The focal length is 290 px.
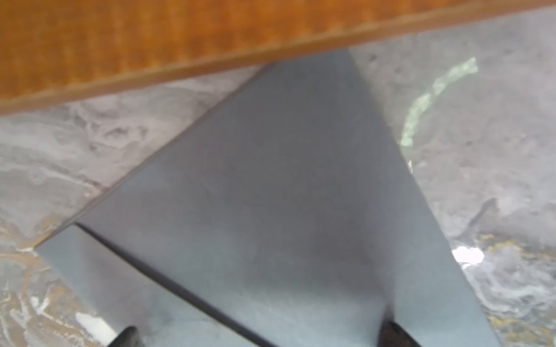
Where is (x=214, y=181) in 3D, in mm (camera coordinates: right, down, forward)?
(-18, 2, 82)

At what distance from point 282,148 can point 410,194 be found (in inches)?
1.48

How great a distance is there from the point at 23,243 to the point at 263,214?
0.08 metres

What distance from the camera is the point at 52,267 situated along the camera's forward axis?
0.10 meters

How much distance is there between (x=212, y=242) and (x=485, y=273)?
83 millimetres

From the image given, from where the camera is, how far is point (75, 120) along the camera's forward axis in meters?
0.08

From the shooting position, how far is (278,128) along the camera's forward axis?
0.08 metres

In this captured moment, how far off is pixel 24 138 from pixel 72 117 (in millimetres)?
18

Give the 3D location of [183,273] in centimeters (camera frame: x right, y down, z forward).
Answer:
(-3.1, 3.1, 9.2)

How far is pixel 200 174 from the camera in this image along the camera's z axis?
0.08 m

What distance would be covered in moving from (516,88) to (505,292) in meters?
0.06

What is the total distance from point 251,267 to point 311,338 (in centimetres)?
3.3

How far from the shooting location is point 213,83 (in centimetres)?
7.4

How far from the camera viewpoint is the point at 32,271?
0.316ft

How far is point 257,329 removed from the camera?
0.10m

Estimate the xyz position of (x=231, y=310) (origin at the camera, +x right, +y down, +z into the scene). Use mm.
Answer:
(-16, 44, 97)

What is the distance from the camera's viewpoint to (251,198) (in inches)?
3.28

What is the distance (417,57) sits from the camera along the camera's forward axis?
0.07m
